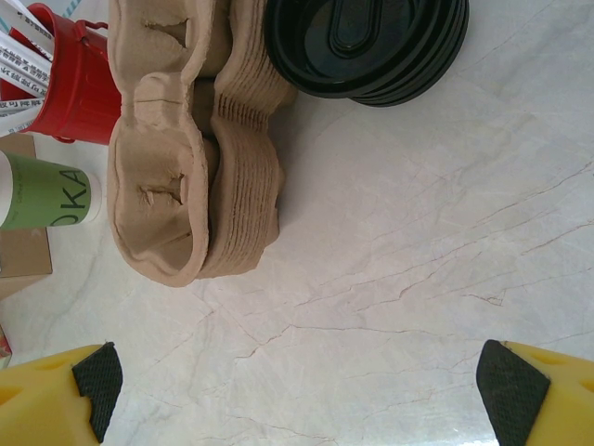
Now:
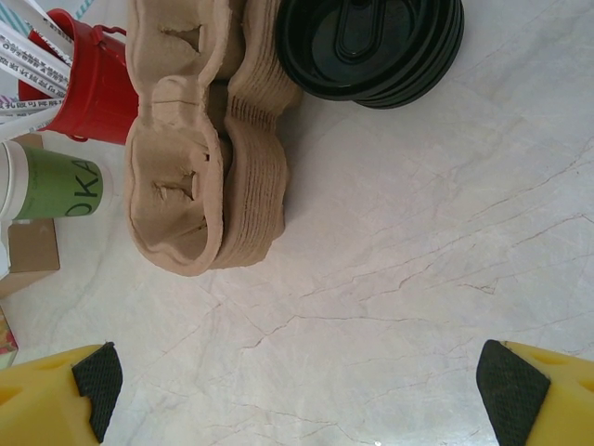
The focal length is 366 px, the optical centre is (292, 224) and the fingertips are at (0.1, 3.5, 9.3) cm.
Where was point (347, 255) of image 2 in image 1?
[344, 263]
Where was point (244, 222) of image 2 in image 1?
[232, 229]
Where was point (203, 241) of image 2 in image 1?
[190, 249]
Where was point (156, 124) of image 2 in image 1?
[139, 124]
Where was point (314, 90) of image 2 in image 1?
[307, 87]
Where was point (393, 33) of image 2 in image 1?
[392, 23]
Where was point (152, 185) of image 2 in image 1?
[137, 189]
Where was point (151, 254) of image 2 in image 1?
[136, 262]
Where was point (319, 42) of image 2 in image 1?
[312, 35]
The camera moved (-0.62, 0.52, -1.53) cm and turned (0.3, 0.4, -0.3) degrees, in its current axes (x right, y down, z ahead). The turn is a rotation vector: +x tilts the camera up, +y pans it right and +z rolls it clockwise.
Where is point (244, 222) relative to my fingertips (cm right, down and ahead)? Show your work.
Same point in image 1: (232, 229)
Lens distortion: small
Without the rotation = (232, 229) rotated by (-0.3, -0.4, 0.3) degrees = (229, 231)
Parallax in x = 229 − 244 = -15 px
Pixels from centre = 229 − 292 = -63 px
Depth = (focal length × move right − pixels from centre × move ahead) ÷ parallax = (366 × (-0.62) − (-63) × (-1.53)) ÷ (-15) = (-226.92 − 96.39) ÷ (-15) = -323.31 ÷ (-15) = 21.6 cm
Right of the camera = (x − centre x) × depth ÷ focal length = (244 − 292) × 21.6 ÷ 366 = -2.8 cm
Down from the camera = (y − centre y) × depth ÷ focal length = (222 − 224) × 21.6 ÷ 366 = -0.1 cm
From the fingertips = (right, down, depth) − fingertips = (-2.8, -0.1, 21.6) − (0.1, 3.5, 9.3) = (-2.9, -3.6, 12.3) cm
Between the fingers? no
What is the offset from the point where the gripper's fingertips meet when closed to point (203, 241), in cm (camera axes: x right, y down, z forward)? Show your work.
Same point in image 1: (190, 249)
Lens distortion: small
Without the rotation = (190, 249) rotated by (-0.3, -0.4, 0.3) degrees = (187, 250)
Parallax in x = 187 − 203 = -16 px
Pixels from centre = 187 − 292 = -105 px
Depth = (focal length × move right − pixels from centre × move ahead) ÷ parallax = (366 × (-0.62) − (-105) × (-1.53)) ÷ (-16) = (-226.92 − 160.65) ÷ (-16) = -387.57 ÷ (-16) = 24.2 cm
Right of the camera = (x − centre x) × depth ÷ focal length = (203 − 292) × 24.2 ÷ 366 = -5.9 cm
Down from the camera = (y − centre y) × depth ÷ focal length = (241 − 224) × 24.2 ÷ 366 = 1.1 cm
From the fingertips = (right, down, depth) − fingertips = (-5.9, 1.1, 24.2) − (0.1, 3.5, 9.3) = (-6.0, -2.4, 14.9) cm
Between the fingers? no
